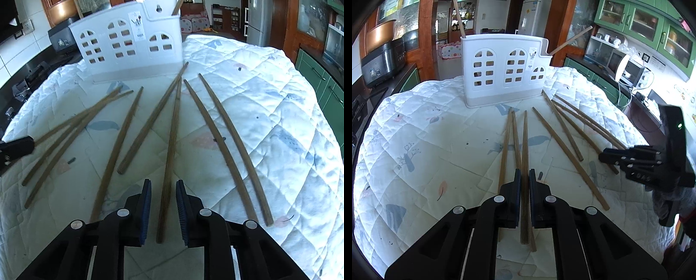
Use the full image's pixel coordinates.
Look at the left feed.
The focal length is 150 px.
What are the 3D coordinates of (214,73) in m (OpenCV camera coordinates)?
(0.079, -0.120, 0.251)

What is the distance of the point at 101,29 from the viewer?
0.599 ft

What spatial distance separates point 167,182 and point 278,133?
0.15m

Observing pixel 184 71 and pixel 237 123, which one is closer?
pixel 237 123

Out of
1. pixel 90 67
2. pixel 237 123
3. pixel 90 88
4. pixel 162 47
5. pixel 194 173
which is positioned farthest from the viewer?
pixel 90 88

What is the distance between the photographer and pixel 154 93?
0.744 feet

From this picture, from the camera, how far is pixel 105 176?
0.14 meters

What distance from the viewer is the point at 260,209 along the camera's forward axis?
4.36 inches

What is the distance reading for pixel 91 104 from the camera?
232 mm

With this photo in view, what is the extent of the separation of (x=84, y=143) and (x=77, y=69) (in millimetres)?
344

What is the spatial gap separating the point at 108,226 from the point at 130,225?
1.2 centimetres

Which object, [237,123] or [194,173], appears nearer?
[194,173]

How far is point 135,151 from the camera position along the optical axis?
163 mm

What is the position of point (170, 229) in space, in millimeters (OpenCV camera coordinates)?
(0, 74, 111)

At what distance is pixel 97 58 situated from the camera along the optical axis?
232mm

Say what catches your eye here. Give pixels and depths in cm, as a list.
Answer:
- chopstick [172, 136]: 17.1 cm
- white slotted utensil holder [130, 49]: 21.8 cm

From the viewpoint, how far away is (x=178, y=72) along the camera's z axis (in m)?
0.26

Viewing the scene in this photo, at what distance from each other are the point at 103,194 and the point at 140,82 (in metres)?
0.20
